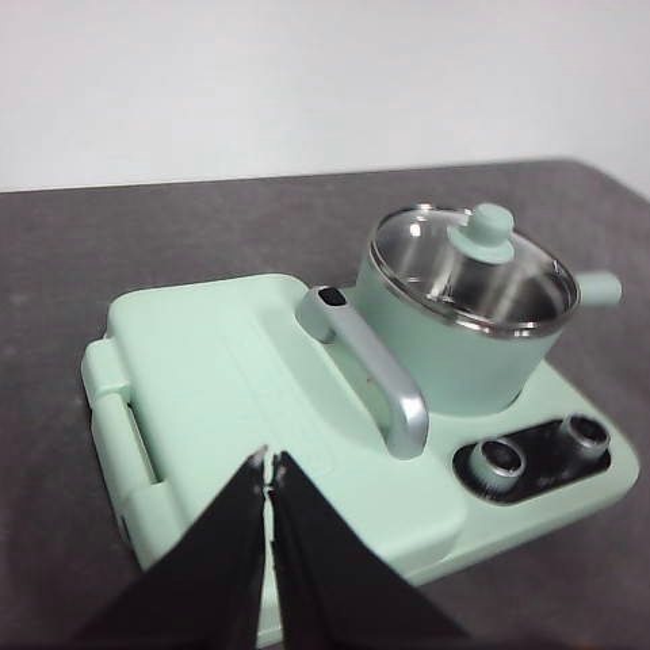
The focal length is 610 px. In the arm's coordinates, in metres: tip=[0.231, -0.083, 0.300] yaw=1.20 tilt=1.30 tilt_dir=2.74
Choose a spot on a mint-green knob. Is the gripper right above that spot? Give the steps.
Mint-green knob: at (482, 237)
Going straight down, the gripper lands: below the image
Error right in the image ≈ 0.164 m
Error up in the image ≈ 0.309 m
Image right, in the arm's axes = (cos(yaw), sin(yaw)) = (cos(1.20), sin(1.20)) = (0.362, 0.932)
Image up, in the arm's axes = (-sin(yaw), cos(yaw)) = (-0.932, 0.362)
Move = error right * image right + error up * image up = 0.164 * (0.362, 0.932) + 0.309 * (-0.932, 0.362) = (-0.229, 0.265) m
Goal = tip + move = (0.231, -0.083) + (-0.229, 0.265) = (0.002, 0.182) m
Length of the move = sqrt((-0.229)^2 + 0.265^2) = 0.350 m
Lined up (within 0.02 m)? 0.350 >= 0.02, so no
